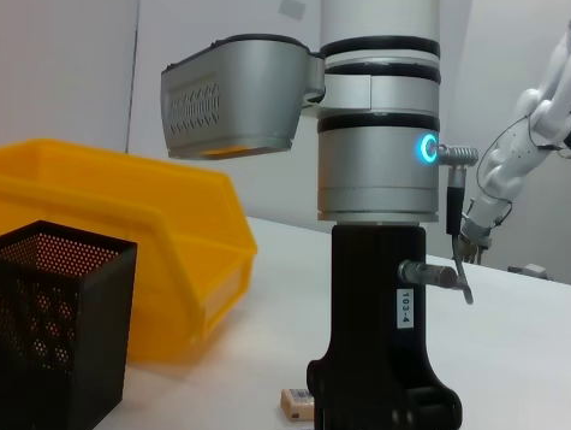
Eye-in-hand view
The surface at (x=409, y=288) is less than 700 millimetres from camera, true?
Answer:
Yes
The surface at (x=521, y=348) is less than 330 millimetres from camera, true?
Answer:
No
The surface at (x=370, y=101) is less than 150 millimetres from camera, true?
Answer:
No
